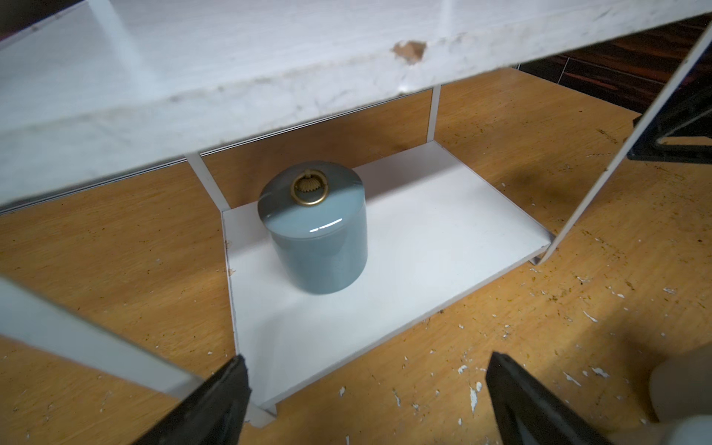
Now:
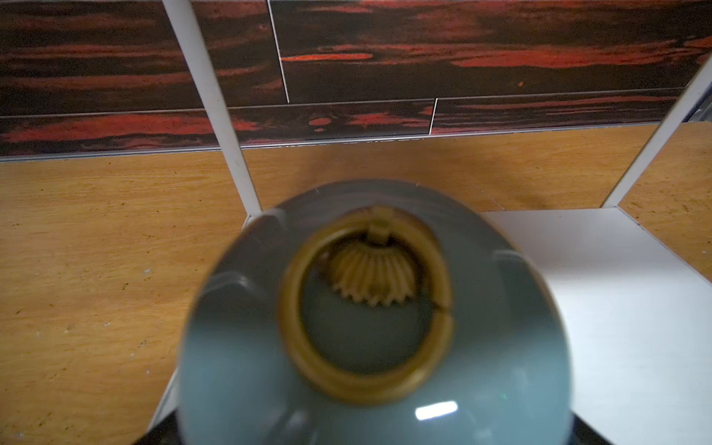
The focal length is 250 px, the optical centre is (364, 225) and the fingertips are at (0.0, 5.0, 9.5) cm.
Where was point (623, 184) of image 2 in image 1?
[429, 128]
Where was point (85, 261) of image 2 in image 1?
[104, 269]
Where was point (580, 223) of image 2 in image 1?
[417, 154]
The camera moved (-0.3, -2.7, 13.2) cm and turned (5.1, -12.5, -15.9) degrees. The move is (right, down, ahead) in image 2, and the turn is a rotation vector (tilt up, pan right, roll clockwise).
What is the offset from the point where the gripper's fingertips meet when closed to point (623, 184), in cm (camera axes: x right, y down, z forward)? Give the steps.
Match in image 1: (429, 128)
Lens distortion: small
With the camera's turn undone = (429, 128) rotated by (-5.1, 12.5, 15.9) degrees = (512, 175)
Shift in x = 512 - 623 = -111 px
Pixels from centre = 512 - 364 = 148 px
Depth = (focal length * move right - pixels from centre * move ahead) / shift = (250 * (-0.3) - 148 * 13.2) / (-111) = (-75 - 1953.6) / (-111) = -2028.6 / (-111) = 18.3 cm
Right of the camera ~ 19.0 cm
Down from the camera ~ -2.8 cm
Offset = (right, down, depth) - fingertips = (19.0, -2.8, 18.3) - (0.0, 5.0, 9.5) = (19.0, -7.8, 8.8) cm
If I closed now, would that point be between the fingertips? no
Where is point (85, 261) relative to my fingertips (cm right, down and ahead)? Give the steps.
Match in image 1: (104, 269)
Lens distortion: small
With the camera's turn undone = (104, 269) rotated by (-5.1, 12.5, 15.9) degrees = (192, 228)
Shift in x = 192 - 85 = 107 px
Pixels from centre = 192 - 364 = -172 px
Depth = (focal length * move right - pixels from centre * move ahead) / shift = (250 * (-0.3) - (-172) * 13.2) / 107 = (-75 - (-2270.4)) / 107 = 2195.4 / 107 = 20.5 cm
Right of the camera ~ -23.1 cm
Down from the camera ~ 2.8 cm
Offset = (right, down, depth) - fingertips = (-23.1, 2.8, 20.5) - (0.0, 5.0, 9.5) = (-23.1, -2.2, 11.0) cm
If I closed now, would that point be between the fingertips? no
